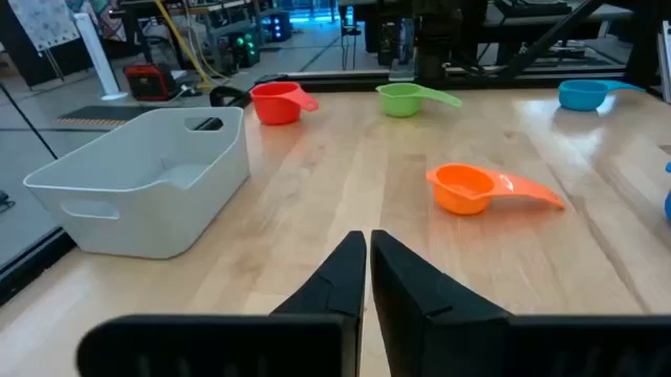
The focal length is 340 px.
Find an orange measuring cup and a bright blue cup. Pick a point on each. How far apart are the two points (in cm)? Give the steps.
Orange measuring cup: pixel (467, 184), depth ≈ 34.9 cm
Bright blue cup: pixel (583, 93), depth ≈ 51.1 cm
Offset in the image plane ≈ 27.9 cm
Depth offset = 51.1 - 34.9 = 16.2 cm
Distance = √(offset in the image plane² + depth offset²) = √(27.9² + 16.2²) = 32.3 cm
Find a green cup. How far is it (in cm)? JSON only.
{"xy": [402, 95], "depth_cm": 58.8}
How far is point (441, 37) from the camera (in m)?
0.635
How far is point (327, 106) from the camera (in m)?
0.639
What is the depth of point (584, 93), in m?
0.510
